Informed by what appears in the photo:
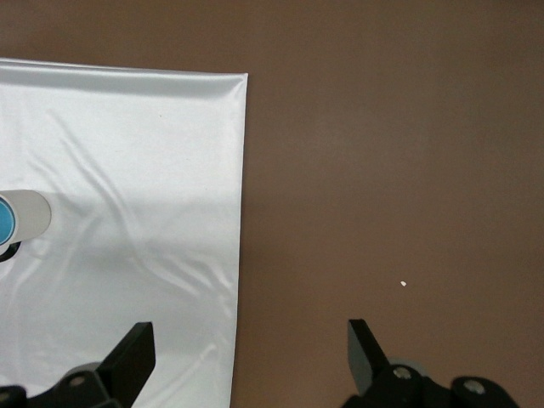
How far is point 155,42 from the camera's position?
561 millimetres

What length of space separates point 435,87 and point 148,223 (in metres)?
0.56

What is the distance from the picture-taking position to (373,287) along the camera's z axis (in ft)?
1.98

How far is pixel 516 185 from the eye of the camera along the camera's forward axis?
57.8cm

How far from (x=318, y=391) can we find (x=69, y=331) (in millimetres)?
488

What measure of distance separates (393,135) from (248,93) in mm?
262

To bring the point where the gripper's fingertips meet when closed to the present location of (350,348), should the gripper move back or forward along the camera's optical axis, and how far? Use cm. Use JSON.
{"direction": "back", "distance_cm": 2.2}

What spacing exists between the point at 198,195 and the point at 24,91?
35.4 centimetres

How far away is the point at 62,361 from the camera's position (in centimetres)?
62.4

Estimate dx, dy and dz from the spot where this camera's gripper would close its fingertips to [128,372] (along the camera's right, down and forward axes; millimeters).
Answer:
(-44, 3, -42)

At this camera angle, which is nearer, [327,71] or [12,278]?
[327,71]

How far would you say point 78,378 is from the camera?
0.10m

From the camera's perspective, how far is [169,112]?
57.3cm

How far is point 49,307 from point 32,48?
1.528 ft

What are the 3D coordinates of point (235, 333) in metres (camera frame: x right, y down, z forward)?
(-0.072, 0.241, 0.615)

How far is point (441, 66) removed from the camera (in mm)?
559

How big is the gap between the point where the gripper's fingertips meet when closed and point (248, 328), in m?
0.48

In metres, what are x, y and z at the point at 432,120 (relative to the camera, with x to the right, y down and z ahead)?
(0.275, -0.148, 0.569)

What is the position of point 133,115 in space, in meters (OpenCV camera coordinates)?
(-0.246, -0.158, 0.574)

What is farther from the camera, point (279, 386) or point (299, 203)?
point (279, 386)

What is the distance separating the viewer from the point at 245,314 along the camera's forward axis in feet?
2.01

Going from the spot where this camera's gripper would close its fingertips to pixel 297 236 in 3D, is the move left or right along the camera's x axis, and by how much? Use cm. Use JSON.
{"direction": "right", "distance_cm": 5.2}

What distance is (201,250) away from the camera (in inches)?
23.54

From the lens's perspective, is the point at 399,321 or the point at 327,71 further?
the point at 399,321

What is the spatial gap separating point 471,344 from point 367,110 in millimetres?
477
